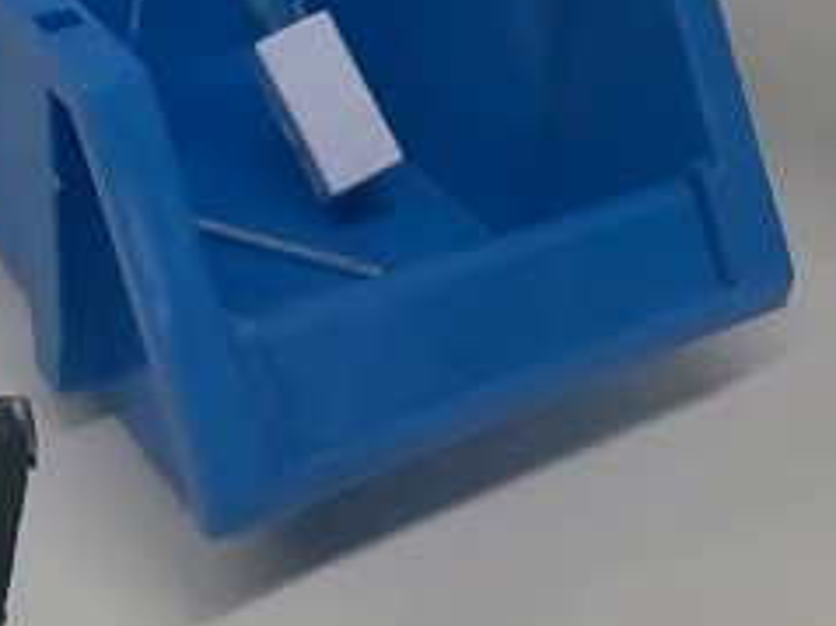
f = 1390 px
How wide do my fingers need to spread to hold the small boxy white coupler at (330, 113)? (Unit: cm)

~1.8 cm.

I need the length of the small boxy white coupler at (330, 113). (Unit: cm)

~3.5 cm.

